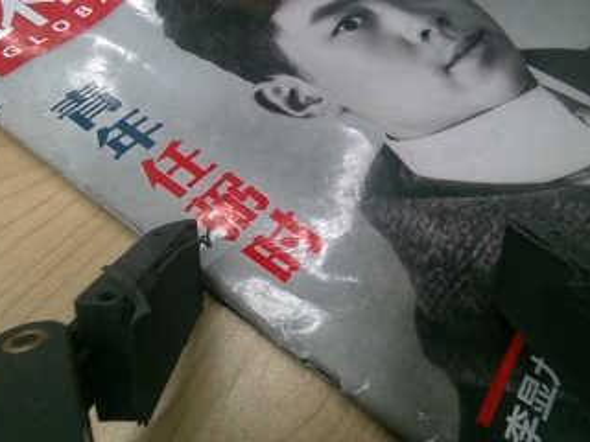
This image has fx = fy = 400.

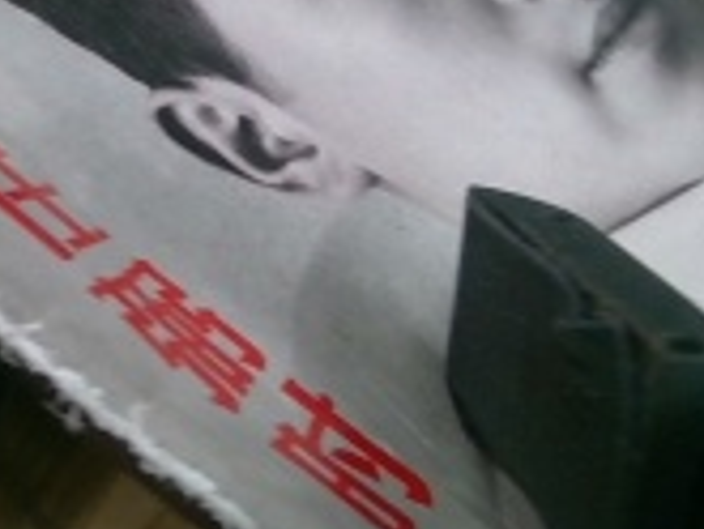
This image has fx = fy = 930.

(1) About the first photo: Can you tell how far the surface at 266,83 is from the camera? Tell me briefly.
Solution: 13.6 centimetres.
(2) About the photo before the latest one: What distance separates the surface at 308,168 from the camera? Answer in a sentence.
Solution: I'd say 12.0 centimetres.
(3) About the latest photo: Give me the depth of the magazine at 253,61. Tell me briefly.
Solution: 12.1 centimetres, roughly.
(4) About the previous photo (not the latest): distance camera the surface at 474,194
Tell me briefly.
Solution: Close to 11.6 centimetres.
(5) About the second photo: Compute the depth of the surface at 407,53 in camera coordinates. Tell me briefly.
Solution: Close to 13.2 centimetres.
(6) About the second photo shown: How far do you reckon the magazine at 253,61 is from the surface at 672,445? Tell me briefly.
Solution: Just about 7.0 centimetres.
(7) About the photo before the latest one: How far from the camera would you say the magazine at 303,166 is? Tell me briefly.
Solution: Estimated at 12.0 centimetres.
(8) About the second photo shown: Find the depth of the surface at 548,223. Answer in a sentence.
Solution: I'd say 9.1 centimetres.
